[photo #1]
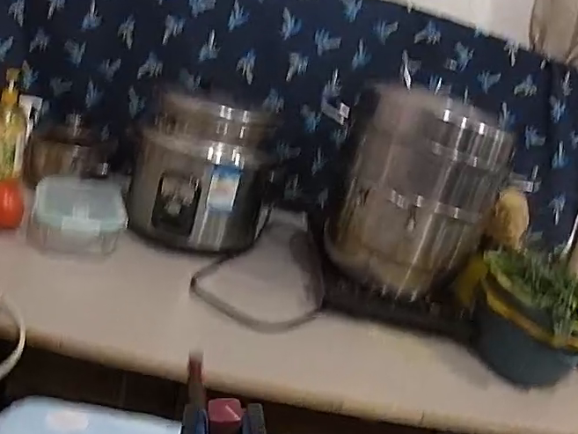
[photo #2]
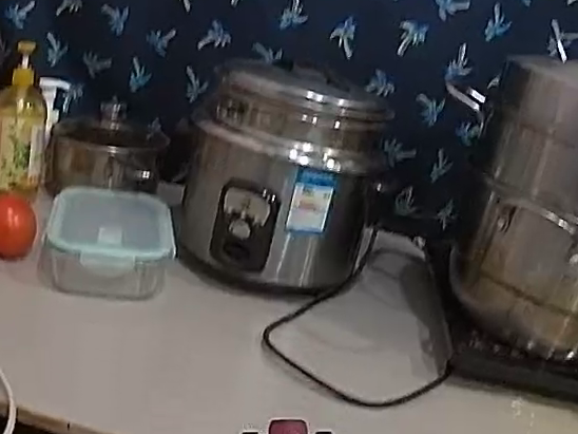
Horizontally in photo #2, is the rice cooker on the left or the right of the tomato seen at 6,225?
right
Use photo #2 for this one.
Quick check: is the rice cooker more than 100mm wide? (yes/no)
yes
